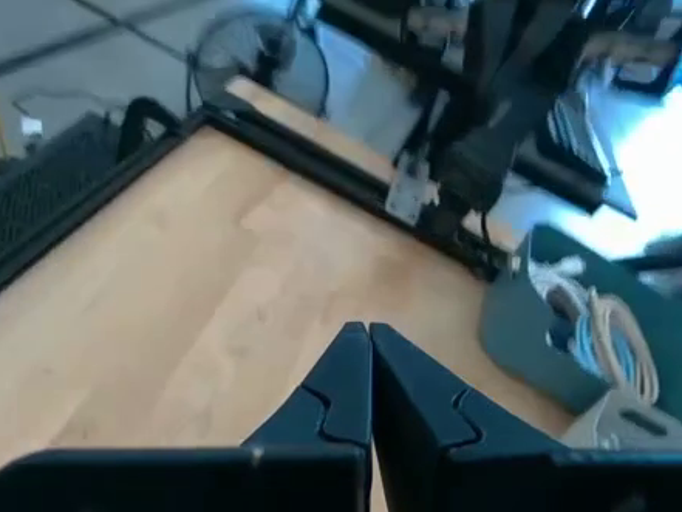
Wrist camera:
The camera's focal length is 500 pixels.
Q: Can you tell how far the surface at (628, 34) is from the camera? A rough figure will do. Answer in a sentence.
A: The camera is separated from the surface at (628, 34) by 313 millimeters.
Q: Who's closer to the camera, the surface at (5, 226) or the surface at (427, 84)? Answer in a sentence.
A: In this photo, of the surface at (5, 226) and the surface at (427, 84), the one closer to the camera is the surface at (5, 226).
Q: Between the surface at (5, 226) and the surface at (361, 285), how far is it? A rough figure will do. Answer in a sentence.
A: The distance of the surface at (361, 285) from the surface at (5, 226) is about 570 millimeters.
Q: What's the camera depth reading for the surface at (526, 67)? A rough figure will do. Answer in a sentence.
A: Seen from the camera, the surface at (526, 67) lies at a depth of 316 millimeters.
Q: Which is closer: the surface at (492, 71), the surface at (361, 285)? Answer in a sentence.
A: Between the surface at (492, 71) and the surface at (361, 285), the one more in the foreground is the surface at (492, 71).
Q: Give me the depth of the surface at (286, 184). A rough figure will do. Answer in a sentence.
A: The surface at (286, 184) sits 689 millimeters from the camera.
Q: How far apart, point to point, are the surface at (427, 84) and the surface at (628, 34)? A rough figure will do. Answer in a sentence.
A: Measured in 3D, the distance from the surface at (427, 84) to the surface at (628, 34) is 662 millimeters.
